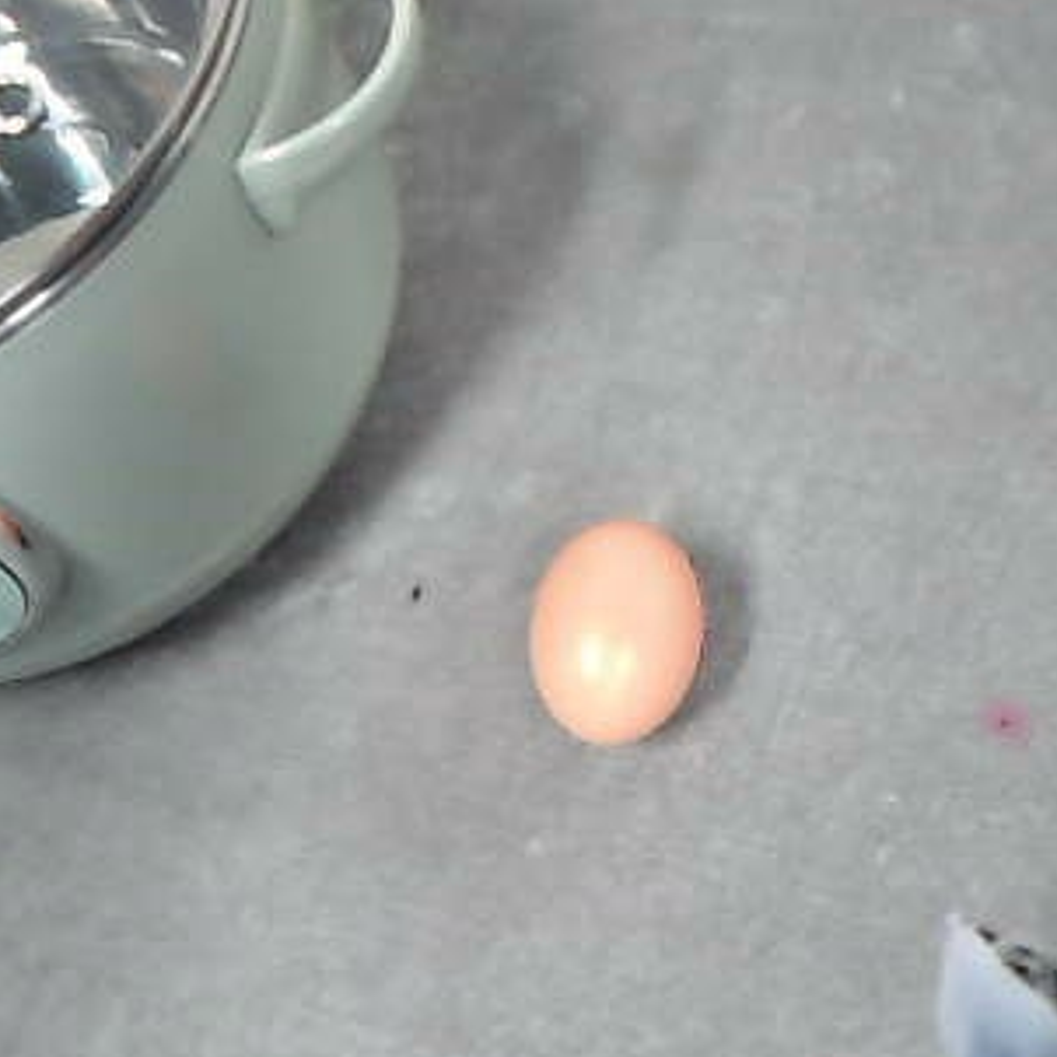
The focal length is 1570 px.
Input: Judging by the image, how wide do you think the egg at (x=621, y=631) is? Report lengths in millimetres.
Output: About 42 millimetres.
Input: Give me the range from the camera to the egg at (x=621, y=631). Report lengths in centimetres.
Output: I'd estimate 37.6 centimetres.
